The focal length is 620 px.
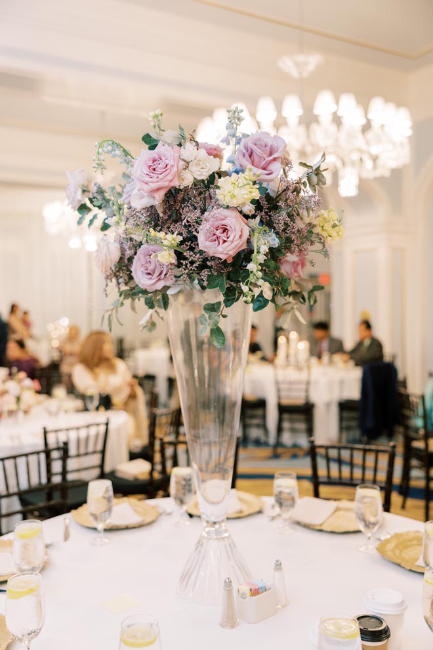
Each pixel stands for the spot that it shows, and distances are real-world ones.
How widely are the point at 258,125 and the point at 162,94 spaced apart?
3.67 feet

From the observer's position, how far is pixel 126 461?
4.46 m

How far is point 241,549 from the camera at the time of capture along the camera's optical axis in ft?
6.57

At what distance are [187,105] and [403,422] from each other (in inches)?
148

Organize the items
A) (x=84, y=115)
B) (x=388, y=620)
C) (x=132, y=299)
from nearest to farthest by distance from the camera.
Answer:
(x=388, y=620), (x=132, y=299), (x=84, y=115)

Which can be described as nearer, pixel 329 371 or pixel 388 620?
pixel 388 620

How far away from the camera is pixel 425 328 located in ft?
27.7

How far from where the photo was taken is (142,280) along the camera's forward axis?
160 centimetres

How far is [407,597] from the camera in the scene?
1671 millimetres

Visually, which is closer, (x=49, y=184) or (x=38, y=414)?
(x=38, y=414)

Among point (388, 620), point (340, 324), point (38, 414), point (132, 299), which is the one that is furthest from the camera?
point (340, 324)

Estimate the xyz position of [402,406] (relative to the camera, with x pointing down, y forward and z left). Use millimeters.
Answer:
(679, 5129, -1546)

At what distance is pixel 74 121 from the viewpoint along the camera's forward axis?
807cm

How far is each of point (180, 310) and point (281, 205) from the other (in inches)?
15.6

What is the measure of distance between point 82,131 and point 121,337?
492cm

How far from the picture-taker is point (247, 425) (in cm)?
717

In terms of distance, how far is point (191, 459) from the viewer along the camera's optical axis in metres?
1.77

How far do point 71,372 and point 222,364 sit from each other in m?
6.91

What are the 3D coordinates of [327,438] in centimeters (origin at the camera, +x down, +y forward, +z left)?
(130, 707, -127)

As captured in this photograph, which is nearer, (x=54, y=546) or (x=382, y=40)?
(x=54, y=546)

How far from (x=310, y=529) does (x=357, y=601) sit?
52cm

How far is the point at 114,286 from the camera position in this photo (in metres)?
1.82

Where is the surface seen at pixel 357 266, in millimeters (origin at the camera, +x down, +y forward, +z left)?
(-835, 8875, -2023)
